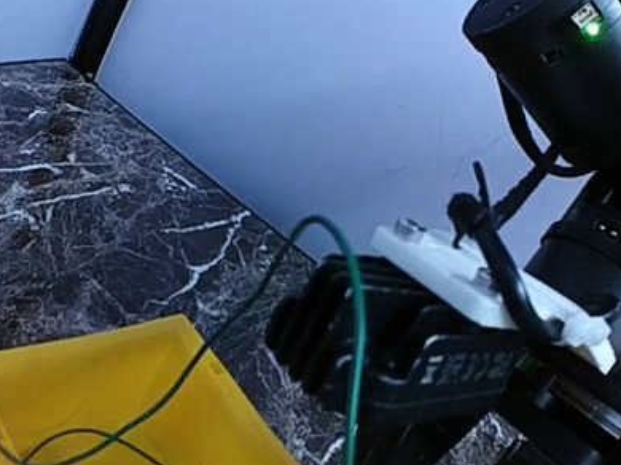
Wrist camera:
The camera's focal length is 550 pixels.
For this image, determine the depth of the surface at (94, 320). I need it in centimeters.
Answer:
32.7
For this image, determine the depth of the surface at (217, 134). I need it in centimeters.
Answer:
62.1
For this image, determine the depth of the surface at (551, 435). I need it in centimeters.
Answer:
13.2
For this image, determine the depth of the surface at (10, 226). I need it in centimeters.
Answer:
34.4
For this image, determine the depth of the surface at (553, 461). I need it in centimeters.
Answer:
12.9
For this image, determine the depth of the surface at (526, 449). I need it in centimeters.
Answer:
13.5
